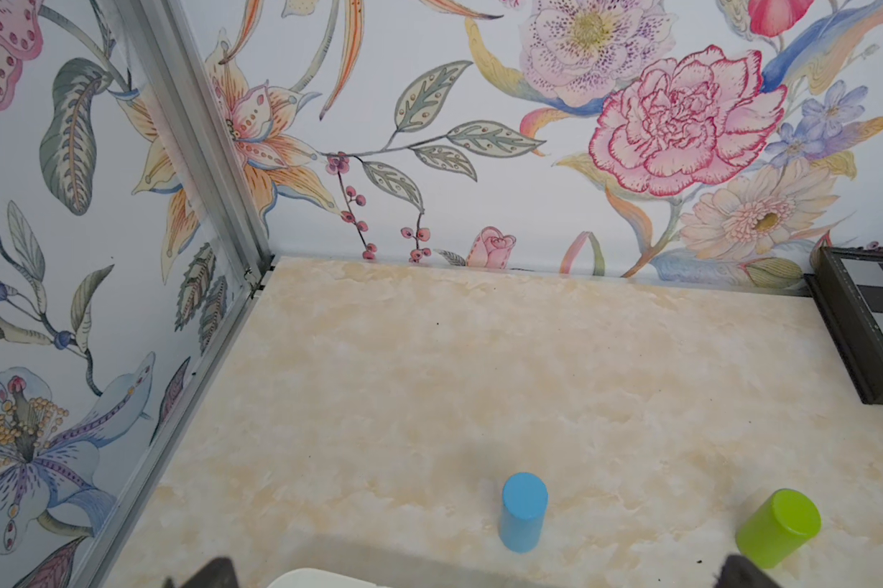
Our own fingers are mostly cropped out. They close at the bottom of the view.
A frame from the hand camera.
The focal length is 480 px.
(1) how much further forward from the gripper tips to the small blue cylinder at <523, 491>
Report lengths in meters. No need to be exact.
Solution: 0.17 m
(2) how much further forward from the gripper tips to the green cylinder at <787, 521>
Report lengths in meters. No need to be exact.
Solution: 0.15 m
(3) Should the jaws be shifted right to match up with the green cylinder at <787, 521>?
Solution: Yes
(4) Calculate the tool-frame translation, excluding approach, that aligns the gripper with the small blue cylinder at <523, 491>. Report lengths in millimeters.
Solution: 27 mm right, 149 mm down
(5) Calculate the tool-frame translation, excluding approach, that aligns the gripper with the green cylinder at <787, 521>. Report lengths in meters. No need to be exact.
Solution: 0.19 m right, 0.16 m down
